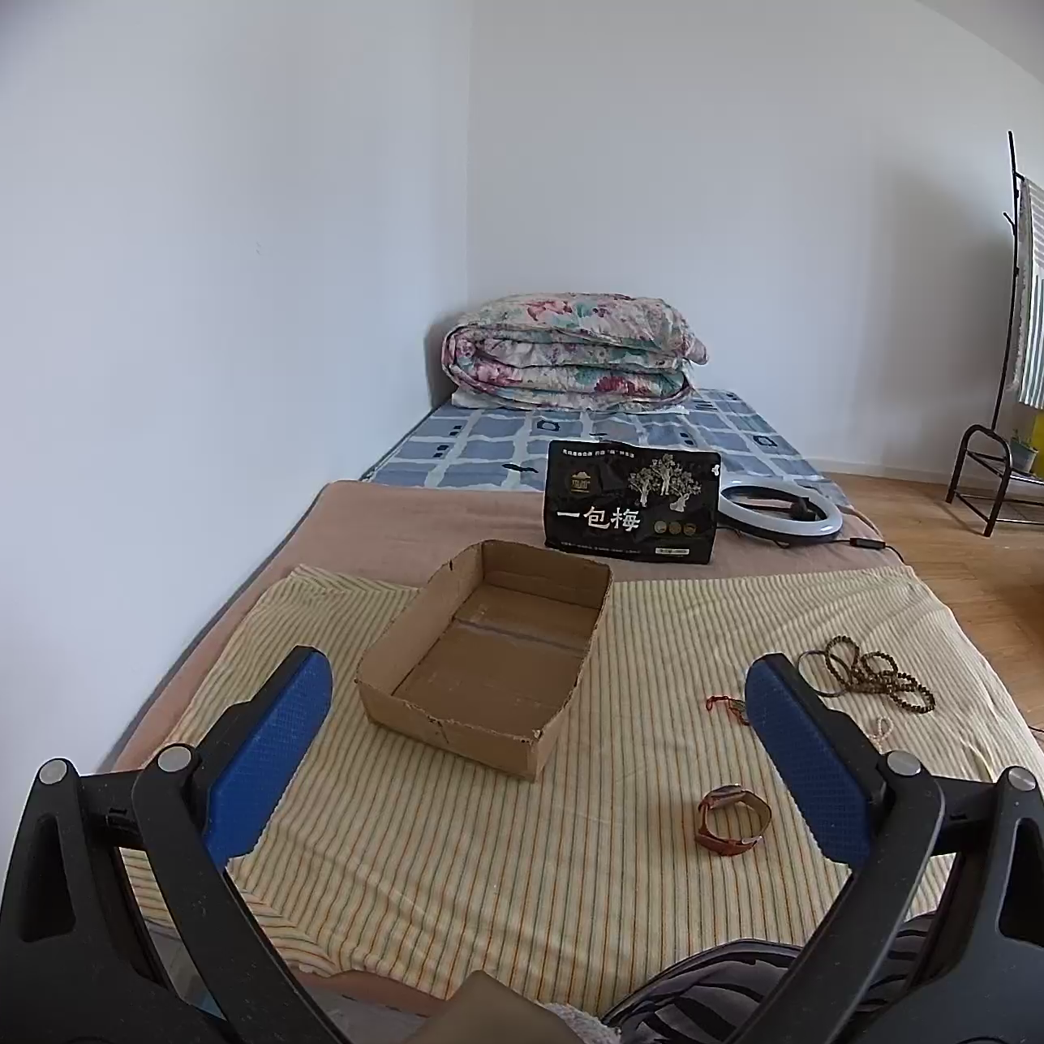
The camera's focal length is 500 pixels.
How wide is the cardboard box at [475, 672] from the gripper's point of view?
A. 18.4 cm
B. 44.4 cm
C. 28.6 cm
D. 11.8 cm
A
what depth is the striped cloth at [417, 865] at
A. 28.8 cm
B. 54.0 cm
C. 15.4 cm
A
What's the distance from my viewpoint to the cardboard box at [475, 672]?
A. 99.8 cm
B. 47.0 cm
B
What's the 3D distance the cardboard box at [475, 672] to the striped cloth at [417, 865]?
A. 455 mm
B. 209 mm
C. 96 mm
B
